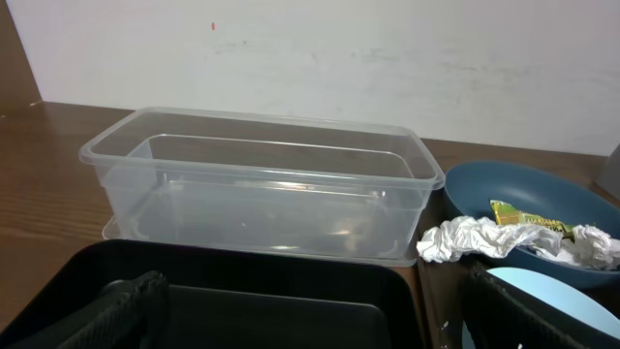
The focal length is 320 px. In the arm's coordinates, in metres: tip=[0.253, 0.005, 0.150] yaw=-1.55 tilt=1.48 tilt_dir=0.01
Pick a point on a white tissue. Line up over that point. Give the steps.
White tissue: at (466, 236)
Going straight down, the gripper lands: below the picture
Gap right in the picture ≈ 0.162 m
Gap up in the picture ≈ 0.164 m
Picture right, in the arm's axes = (cos(yaw), sin(yaw)) = (cos(-1.55), sin(-1.55)) = (0.021, -1.000)
Picture up, in the arm's axes = (-sin(yaw), cos(yaw)) = (1.000, 0.021)
Move = gap right * picture right + gap up * picture up = 0.162 * (0.021, -1.000) + 0.164 * (1.000, 0.021) = (0.167, -0.159) m
Target = tip + move = (0.253, 0.005) + (0.167, -0.159) = (0.420, -0.154) m
Distance to move = sqrt(0.167^2 + (-0.159)^2) = 0.231 m
Lined up before moving (within 0.02 m)? 0.231 >= 0.02, so no
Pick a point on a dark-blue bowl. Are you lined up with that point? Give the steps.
Dark-blue bowl: at (480, 180)
Going straight down, the gripper lands: below the picture
Gap right in the picture ≈ 0.252 m
Gap up in the picture ≈ 0.308 m
Picture right, in the arm's axes = (cos(yaw), sin(yaw)) = (cos(-1.55), sin(-1.55)) = (0.021, -1.000)
Picture up, in the arm's axes = (-sin(yaw), cos(yaw)) = (1.000, 0.021)
Move = gap right * picture right + gap up * picture up = 0.252 * (0.021, -1.000) + 0.308 * (1.000, 0.021) = (0.313, -0.246) m
Target = tip + move = (0.253, 0.005) + (0.313, -0.246) = (0.566, -0.241) m
Distance to move = sqrt(0.313^2 + (-0.246)^2) = 0.398 m
Lined up (within 0.02 m)? 0.398 >= 0.02, so no
